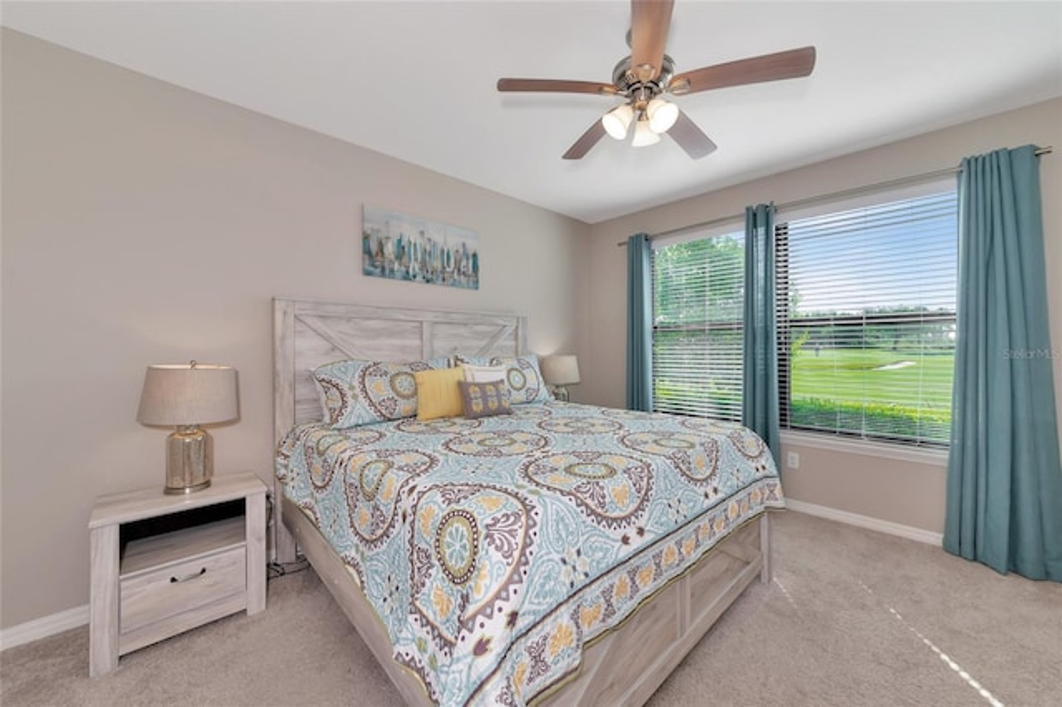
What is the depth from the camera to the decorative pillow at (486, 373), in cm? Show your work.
Edge pixels: (462, 373), (506, 375)
Actual size across the line of sight ≈ 28.9 cm
Size in the image = √((506 − 462)² + (375 − 373)²) = 44 px
Focal length ≈ 410 px
Depth = focal length × actual size / size in the image = 410 × 28.9 / 44 = 269.3 cm
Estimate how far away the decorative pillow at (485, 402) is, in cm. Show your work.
Edge pixels: (461, 400), (509, 401)
Actual size across the line of sight ≈ 29.9 cm
Size in the image = √((509 − 461)² + (401 − 400)²) = 48 px
Depth = focal length × actual size / size in the image = 410 × 29.9 / 48 = 255.4 cm
